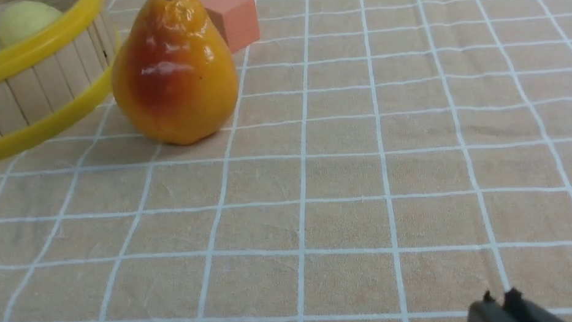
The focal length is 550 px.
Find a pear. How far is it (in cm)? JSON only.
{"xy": [175, 82], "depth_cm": 32.2}
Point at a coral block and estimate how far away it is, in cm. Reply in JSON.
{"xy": [230, 5], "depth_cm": 42.8}
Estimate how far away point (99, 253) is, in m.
0.302
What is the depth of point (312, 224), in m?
0.299
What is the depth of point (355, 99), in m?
0.380
